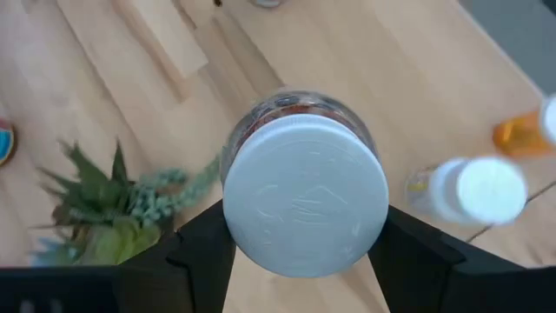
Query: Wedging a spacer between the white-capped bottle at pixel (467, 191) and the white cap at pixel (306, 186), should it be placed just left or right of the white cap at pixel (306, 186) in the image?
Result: right
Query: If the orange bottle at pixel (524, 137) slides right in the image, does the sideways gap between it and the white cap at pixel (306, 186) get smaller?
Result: no
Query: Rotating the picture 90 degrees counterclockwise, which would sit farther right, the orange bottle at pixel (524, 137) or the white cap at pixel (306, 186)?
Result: the white cap
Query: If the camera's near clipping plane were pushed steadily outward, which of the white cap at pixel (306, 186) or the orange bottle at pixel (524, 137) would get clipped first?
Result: the white cap
